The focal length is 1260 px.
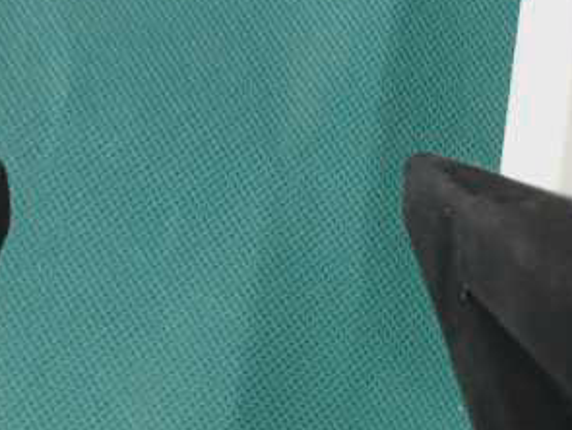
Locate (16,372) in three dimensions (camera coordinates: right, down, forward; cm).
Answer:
(-4.9, 2.9, 23.0)

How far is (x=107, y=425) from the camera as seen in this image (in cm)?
23.2

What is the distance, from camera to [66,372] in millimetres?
232

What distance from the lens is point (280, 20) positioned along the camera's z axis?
0.252 metres

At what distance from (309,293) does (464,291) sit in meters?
0.109

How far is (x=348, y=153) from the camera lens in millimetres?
250

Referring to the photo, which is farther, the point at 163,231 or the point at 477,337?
the point at 163,231

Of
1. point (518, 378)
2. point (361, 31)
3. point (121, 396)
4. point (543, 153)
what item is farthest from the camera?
point (361, 31)

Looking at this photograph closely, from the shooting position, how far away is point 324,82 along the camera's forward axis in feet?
0.825

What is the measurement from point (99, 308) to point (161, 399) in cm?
2.0

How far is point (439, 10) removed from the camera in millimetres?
259

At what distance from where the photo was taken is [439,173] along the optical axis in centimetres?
14.2

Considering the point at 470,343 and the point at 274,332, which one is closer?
the point at 470,343

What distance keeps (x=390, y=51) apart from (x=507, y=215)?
136mm

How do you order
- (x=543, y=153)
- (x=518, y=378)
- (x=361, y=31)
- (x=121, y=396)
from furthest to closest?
(x=361, y=31)
(x=121, y=396)
(x=543, y=153)
(x=518, y=378)

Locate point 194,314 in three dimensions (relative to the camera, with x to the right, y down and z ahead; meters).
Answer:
(-0.017, 0.019, 0.238)

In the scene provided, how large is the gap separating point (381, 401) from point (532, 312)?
132mm

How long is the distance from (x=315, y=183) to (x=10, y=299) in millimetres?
63

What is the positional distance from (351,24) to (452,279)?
0.124 m

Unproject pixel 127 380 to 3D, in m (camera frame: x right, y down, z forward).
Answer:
(-0.029, 0.031, 0.234)

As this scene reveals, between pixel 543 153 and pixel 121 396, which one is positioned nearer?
pixel 543 153

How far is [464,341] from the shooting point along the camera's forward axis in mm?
137

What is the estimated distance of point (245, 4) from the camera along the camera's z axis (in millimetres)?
251
